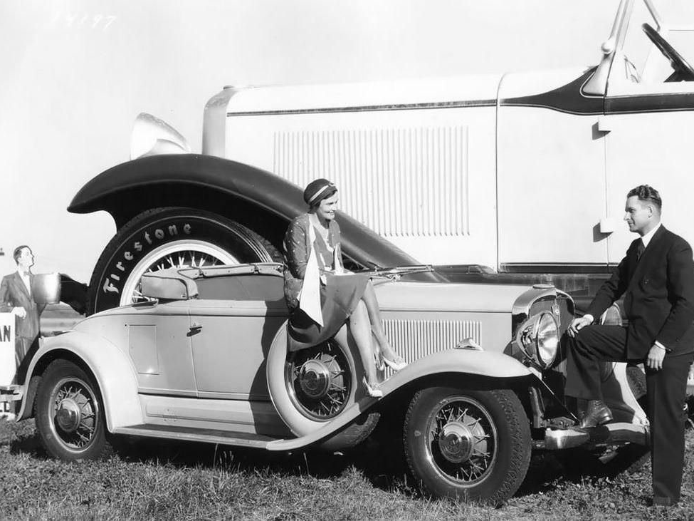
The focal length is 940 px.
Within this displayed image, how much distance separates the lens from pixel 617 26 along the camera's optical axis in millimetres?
6670

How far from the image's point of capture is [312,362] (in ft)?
16.6

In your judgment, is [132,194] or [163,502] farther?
[132,194]

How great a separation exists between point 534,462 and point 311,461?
4.49ft

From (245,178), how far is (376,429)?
7.23 ft

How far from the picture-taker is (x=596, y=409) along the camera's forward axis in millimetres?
4717

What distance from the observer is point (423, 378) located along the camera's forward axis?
4.71 metres

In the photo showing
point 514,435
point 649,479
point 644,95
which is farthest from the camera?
point 644,95

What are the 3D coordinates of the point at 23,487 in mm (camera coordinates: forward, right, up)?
(5150, -1781, -1245)

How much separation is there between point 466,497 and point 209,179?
308cm

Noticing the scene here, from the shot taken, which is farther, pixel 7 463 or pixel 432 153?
pixel 432 153

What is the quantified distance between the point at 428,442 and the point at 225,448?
6.53ft

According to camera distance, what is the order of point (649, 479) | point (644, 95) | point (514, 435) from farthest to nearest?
1. point (644, 95)
2. point (649, 479)
3. point (514, 435)

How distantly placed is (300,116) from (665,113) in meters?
2.76

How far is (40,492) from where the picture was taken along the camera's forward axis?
16.4 ft

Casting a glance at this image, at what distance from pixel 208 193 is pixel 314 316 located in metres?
2.12

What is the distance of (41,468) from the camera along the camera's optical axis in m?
5.62

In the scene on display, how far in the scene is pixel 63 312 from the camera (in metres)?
15.9

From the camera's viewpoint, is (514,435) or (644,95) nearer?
(514,435)

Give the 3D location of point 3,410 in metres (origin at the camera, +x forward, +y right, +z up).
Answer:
(6.78, -2.48, -1.08)

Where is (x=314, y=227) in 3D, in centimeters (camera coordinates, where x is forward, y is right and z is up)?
(521, -18, 18)

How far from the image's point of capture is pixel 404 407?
16.5 ft

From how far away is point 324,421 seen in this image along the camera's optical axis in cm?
500
